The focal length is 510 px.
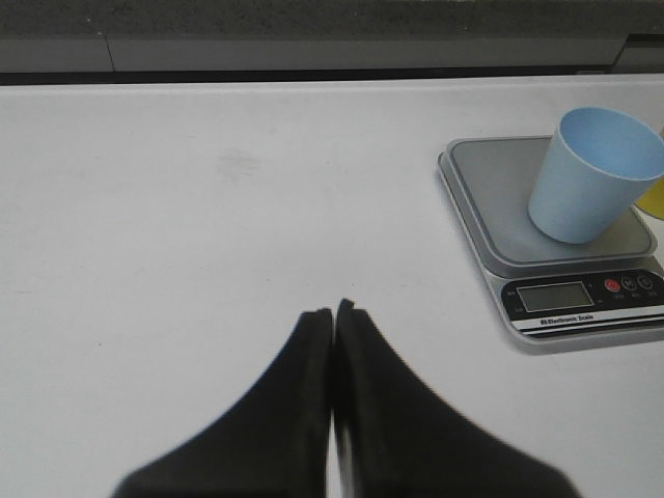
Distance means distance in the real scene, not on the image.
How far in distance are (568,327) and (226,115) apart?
1.219ft

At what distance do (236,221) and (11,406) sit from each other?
0.661ft

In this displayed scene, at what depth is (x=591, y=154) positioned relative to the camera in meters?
0.391

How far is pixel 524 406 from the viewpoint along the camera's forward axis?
0.348 metres

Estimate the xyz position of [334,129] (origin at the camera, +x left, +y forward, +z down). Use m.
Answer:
(-0.002, 0.529, -0.101)

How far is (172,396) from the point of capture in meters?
0.333

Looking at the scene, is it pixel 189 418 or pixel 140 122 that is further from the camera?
pixel 140 122

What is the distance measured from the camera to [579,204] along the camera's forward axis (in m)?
0.359

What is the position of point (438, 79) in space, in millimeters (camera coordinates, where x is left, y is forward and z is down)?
(-126, 611, -175)

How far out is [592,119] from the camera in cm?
37.8

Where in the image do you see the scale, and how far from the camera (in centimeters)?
[498,198], 42.7 centimeters

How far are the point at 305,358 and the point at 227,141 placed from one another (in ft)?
1.412

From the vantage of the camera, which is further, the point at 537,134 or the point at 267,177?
the point at 537,134

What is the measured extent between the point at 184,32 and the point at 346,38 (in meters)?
0.166

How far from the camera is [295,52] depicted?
0.556 meters

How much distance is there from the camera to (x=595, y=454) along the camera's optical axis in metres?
0.330

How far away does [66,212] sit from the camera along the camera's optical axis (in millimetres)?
426

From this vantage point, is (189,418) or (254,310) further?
(254,310)
